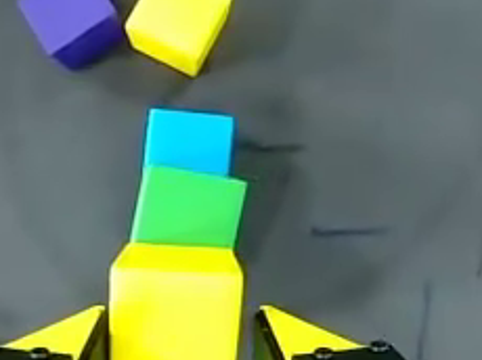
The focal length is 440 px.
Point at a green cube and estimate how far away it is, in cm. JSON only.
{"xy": [187, 208], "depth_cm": 12.4}
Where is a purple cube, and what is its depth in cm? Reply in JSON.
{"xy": [66, 5], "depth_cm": 15.6}
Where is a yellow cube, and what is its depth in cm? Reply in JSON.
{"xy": [177, 19], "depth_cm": 15.5}
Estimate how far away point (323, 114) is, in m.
0.18
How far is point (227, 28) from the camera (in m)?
0.18
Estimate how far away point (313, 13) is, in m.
0.19
